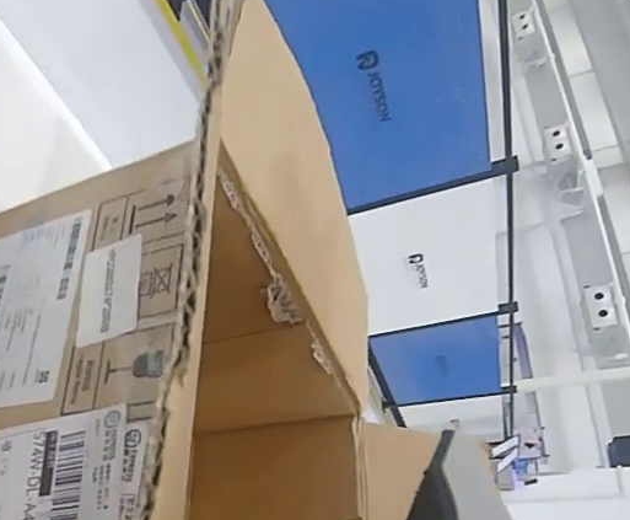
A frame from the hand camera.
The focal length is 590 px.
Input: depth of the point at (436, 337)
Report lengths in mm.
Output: 4503 millimeters
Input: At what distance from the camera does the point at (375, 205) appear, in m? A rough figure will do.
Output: 3.46 meters
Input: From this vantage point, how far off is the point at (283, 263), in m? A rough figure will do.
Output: 0.34 meters
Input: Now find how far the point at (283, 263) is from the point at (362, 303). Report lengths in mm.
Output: 196 millimeters
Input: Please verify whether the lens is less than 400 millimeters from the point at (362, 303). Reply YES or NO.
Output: NO
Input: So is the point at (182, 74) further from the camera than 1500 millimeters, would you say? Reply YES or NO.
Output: YES
